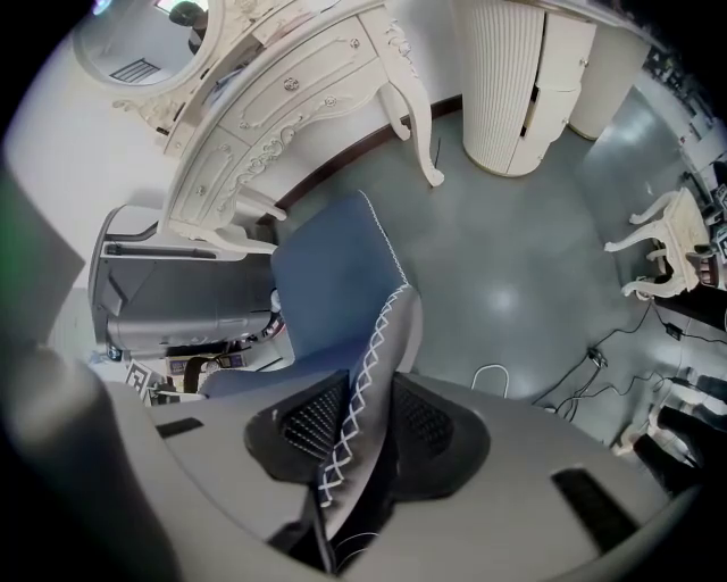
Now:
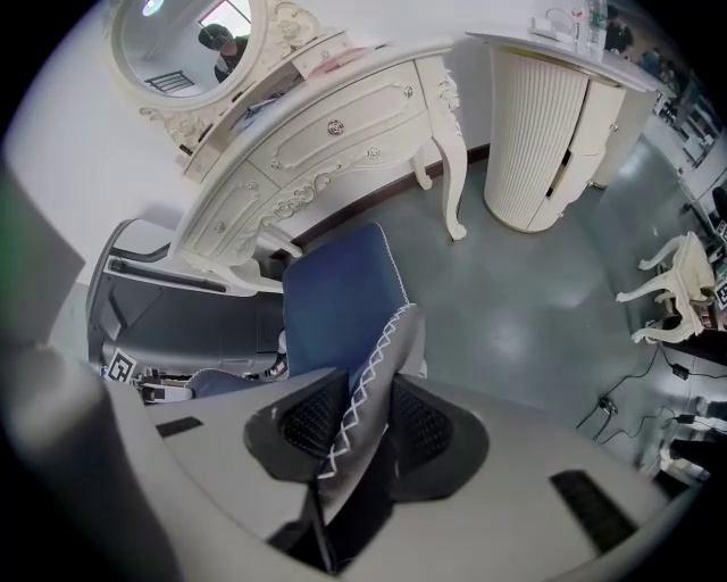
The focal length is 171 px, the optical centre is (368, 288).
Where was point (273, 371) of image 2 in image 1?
[269, 330]
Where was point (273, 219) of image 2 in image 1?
[248, 176]
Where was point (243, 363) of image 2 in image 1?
[238, 323]
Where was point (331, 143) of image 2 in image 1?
[290, 99]
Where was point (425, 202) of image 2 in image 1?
[403, 152]
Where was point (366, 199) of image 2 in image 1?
[344, 154]
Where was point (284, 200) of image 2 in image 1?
[255, 156]
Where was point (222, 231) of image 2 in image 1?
[203, 194]
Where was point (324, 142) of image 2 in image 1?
[284, 99]
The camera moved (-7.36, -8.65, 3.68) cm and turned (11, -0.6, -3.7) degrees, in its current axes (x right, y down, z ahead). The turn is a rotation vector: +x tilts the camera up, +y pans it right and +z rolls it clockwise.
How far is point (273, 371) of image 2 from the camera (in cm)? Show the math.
Same point in image 1: (269, 330)
Lens distortion: too large to triangulate
Depth ~ 91.2 cm
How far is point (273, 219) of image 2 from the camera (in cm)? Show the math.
Same point in image 1: (248, 176)
Lens distortion: too large to triangulate
Depth ~ 45.8 cm
